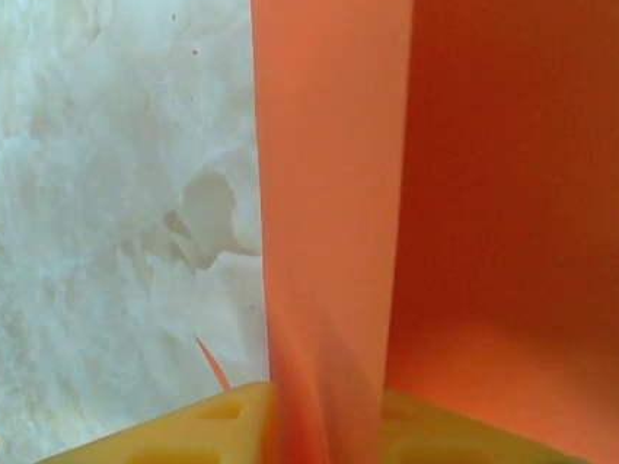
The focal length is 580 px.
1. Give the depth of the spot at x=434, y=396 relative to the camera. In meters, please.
About 0.123 meters.
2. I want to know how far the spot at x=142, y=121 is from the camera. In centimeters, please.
About 17.8 centimeters.
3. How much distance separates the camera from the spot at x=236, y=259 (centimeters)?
About 16.2 centimeters.
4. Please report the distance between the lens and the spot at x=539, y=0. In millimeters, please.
About 87 millimeters.
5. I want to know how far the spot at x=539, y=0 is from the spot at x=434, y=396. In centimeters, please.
About 8.0 centimeters.
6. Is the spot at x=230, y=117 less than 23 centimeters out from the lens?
Yes.
